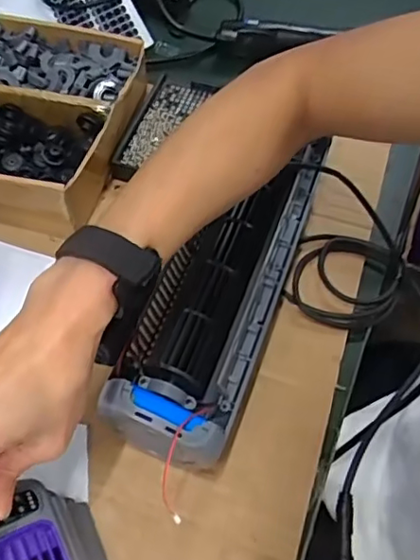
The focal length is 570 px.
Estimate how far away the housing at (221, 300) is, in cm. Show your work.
Endpoints: (298, 170), (181, 464)
Physical size ≈ 24.4 cm
Size in pixels = √((298 − 181)² + (464 − 170)²) = 316 px
Distance from the camera = focal length × physical size / size in pixels = 570 × 24.4 / 316 = 44.0 cm
